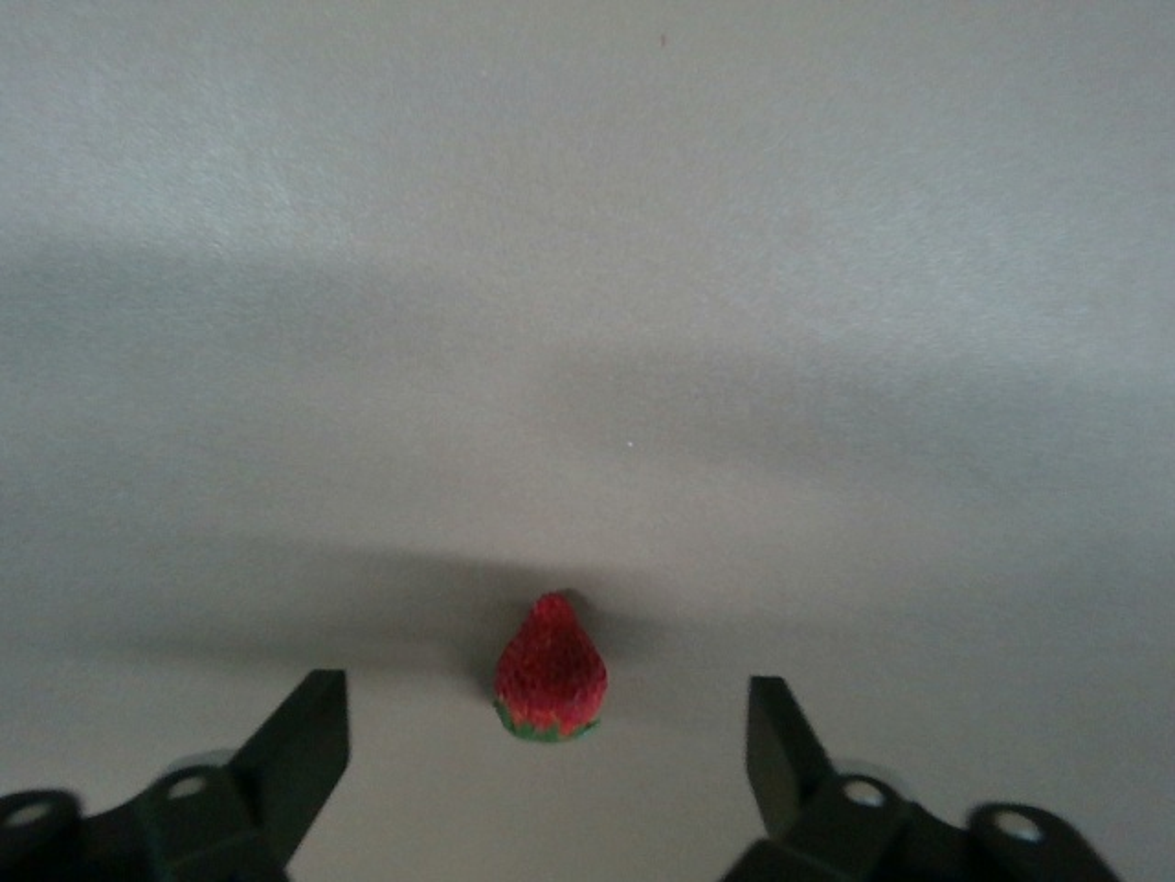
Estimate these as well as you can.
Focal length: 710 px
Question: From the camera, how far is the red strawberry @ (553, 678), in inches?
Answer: I'd estimate 7.3in.

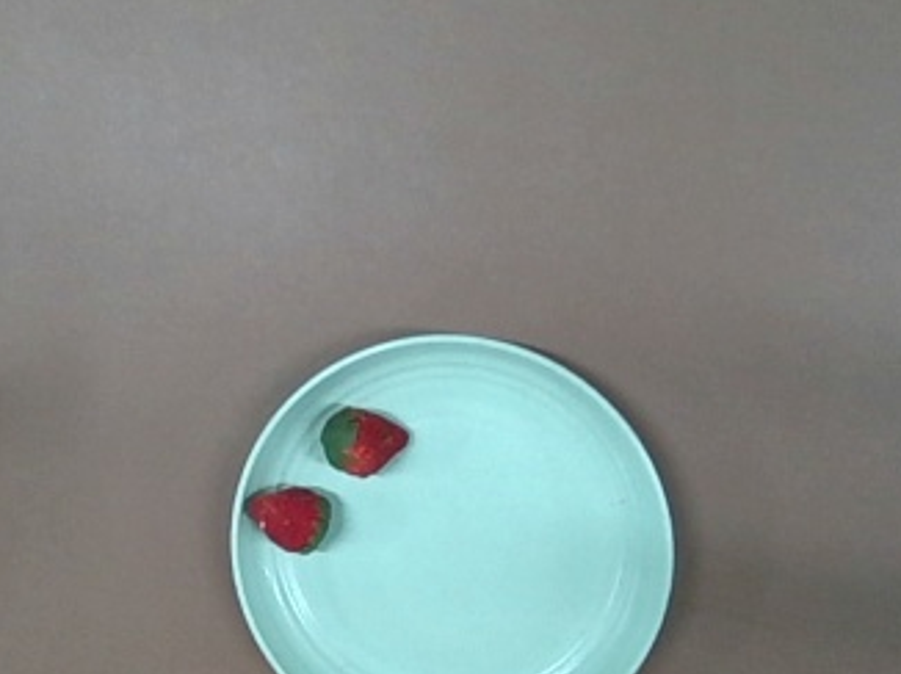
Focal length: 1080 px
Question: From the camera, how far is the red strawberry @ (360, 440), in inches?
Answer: I'd estimate 18.5in.

